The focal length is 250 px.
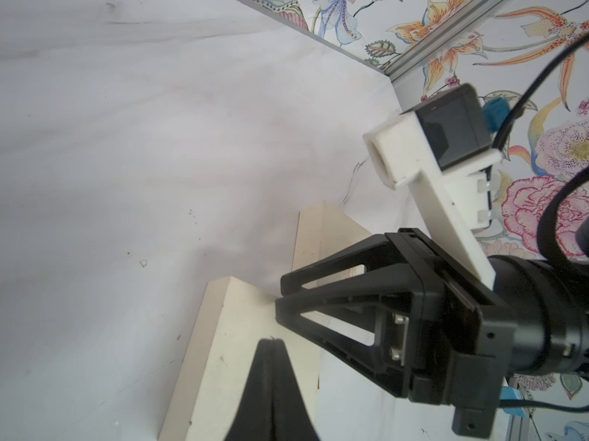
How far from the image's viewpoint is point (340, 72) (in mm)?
449

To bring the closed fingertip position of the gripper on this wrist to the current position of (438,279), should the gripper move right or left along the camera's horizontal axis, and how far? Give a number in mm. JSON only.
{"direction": "right", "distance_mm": 82}

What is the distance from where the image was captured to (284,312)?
156 mm

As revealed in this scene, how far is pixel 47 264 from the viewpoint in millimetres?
124

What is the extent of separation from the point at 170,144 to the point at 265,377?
182mm

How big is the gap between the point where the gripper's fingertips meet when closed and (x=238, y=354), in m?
0.066

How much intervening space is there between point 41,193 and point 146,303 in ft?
0.281

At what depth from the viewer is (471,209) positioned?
0.134 metres

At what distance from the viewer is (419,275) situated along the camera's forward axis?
137 millimetres

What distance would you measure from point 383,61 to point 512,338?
27.21 inches

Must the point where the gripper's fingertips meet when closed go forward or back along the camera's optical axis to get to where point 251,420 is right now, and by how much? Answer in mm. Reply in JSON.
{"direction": "back", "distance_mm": 35}

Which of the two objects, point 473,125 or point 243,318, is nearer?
point 473,125

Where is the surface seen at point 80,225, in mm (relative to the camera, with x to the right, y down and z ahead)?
(-131, 3, 138)

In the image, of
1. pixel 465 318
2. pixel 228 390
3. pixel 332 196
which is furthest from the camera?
pixel 332 196

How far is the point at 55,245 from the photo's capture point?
5.06 inches

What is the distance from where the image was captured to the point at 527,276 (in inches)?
5.67

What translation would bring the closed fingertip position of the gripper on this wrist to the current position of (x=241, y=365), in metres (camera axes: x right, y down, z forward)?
(-0.024, 0.034, 0.054)

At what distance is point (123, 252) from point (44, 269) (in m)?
0.038

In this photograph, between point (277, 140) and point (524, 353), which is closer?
point (524, 353)

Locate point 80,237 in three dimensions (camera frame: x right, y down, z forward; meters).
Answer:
(-0.129, 0.009, 0.137)

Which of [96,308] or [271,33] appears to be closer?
[96,308]

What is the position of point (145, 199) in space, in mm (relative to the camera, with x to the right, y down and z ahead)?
(-108, -14, 168)

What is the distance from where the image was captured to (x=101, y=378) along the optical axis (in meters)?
0.128

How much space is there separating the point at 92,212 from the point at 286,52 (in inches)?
12.65

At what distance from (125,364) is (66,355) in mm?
30

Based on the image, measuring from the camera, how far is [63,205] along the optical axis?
0.135 meters

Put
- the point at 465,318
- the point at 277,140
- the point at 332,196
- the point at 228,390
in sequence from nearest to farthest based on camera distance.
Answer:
the point at 465,318 → the point at 228,390 → the point at 277,140 → the point at 332,196
